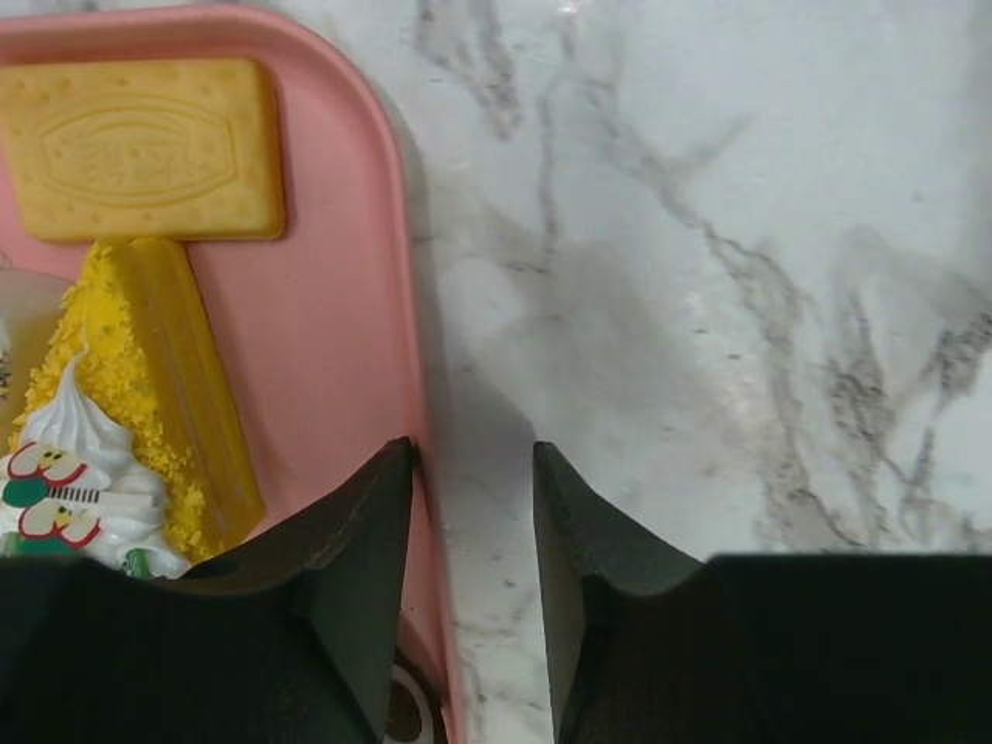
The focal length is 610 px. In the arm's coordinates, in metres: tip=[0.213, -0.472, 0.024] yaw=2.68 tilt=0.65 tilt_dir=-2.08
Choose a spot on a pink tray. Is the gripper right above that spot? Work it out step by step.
Pink tray: pixel (312, 313)
Spot straight below the gripper: (473, 450)
Gap right in the image ≈ -0.037 m
Gap up in the image ≈ 0.035 m
Image right, in the arm's axes = (cos(yaw), sin(yaw)) = (cos(2.68), sin(2.68)) = (-0.895, 0.445)
Image up, in the arm's axes = (-sin(yaw), cos(yaw)) = (-0.445, -0.895)
Move = gap right · image right + gap up · image up = -0.037 · (-0.895, 0.445) + 0.035 · (-0.445, -0.895) = (0.018, -0.048) m
Goal = tip + move = (0.213, -0.472) + (0.018, -0.048) = (0.231, -0.520) m
Length of the move = √(0.018² + (-0.048)²) = 0.051 m
Lined up (within 0.02 m)? 0.051 ≥ 0.02, so no
